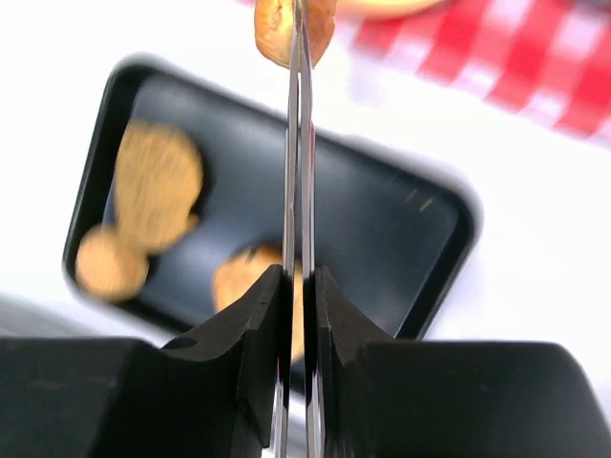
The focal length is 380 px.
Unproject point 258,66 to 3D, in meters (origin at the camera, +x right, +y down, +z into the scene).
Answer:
(-0.048, -0.138, 0.322)

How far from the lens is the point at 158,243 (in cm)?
34.3

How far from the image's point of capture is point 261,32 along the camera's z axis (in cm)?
18.3

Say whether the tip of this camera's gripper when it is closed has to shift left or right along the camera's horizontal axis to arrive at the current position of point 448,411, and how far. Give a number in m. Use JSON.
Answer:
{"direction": "right", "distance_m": 0.017}

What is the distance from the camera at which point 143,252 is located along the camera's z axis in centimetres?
36.1

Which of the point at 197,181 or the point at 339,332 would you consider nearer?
the point at 339,332

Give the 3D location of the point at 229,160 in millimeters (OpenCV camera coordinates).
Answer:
(-77, -60, 342)

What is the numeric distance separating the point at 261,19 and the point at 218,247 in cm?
22.7

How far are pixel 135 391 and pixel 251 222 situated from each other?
318mm

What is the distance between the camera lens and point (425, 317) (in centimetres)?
32.6

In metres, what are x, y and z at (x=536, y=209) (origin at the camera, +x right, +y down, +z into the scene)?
(0.189, -0.014, 0.316)

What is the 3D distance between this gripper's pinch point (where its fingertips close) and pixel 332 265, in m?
0.20

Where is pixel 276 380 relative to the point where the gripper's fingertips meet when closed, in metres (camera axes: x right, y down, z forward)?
(-0.006, 0.031, -0.028)

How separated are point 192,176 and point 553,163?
0.998 ft

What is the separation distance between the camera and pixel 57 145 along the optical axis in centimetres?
36.2

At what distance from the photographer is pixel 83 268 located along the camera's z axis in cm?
34.4

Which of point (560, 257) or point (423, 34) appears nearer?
point (423, 34)

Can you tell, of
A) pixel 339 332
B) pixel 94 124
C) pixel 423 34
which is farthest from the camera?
pixel 94 124

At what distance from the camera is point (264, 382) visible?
0.10 meters

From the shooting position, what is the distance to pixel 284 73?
32.1 cm

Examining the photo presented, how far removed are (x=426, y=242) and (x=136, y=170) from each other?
0.869ft

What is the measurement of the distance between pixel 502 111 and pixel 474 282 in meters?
0.15

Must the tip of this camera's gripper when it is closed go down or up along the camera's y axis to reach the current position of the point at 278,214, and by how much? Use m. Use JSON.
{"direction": "up", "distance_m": 0.030}

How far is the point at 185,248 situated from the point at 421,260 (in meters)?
0.22

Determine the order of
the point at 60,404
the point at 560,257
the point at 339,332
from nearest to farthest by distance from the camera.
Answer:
the point at 60,404
the point at 339,332
the point at 560,257

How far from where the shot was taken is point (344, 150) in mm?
320

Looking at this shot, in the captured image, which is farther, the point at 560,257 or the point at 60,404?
the point at 560,257
